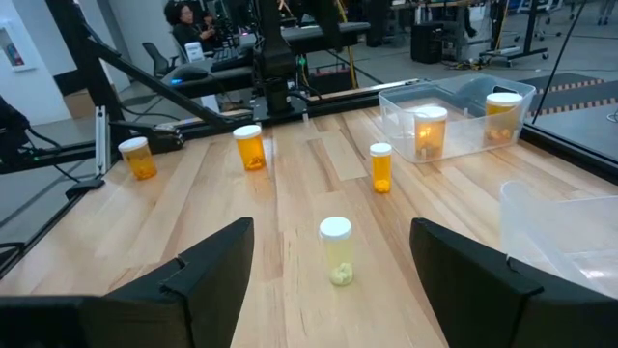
Looking at this photo, what's the depth of the pale bottle at pixel (336,250)? Answer in metres.
Answer: 0.276m
When you look at this picture and think about how far things are from the camera, which would you say is nearer, the spot at (325,85) or the spot at (142,232)?
Answer: the spot at (142,232)
What's the range from the camera to the spot at (185,258)? Answer in metres.
Answer: 0.074m
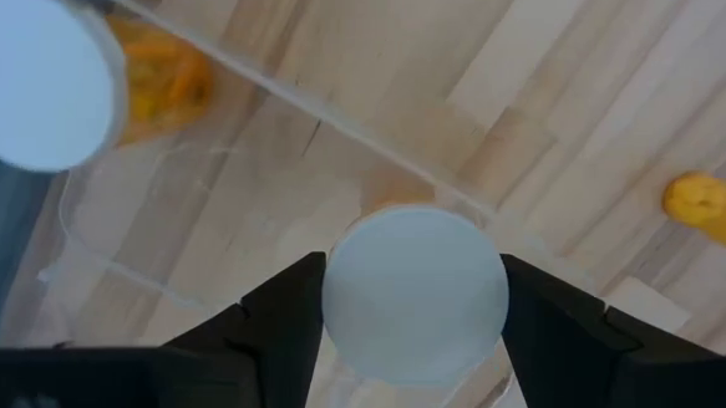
Looking at this photo, what's the depth of the white cap at pixel (415,294)? Answer in metres.
Answer: 0.090m
When you look at this picture and think about how far things are from the camera, which would you say is nearer, the spot at (696,64) or the spot at (92,111)?
Answer: the spot at (92,111)
What's the range from the camera to the spot at (258,227)? Answer in metres.
Answer: 0.185m
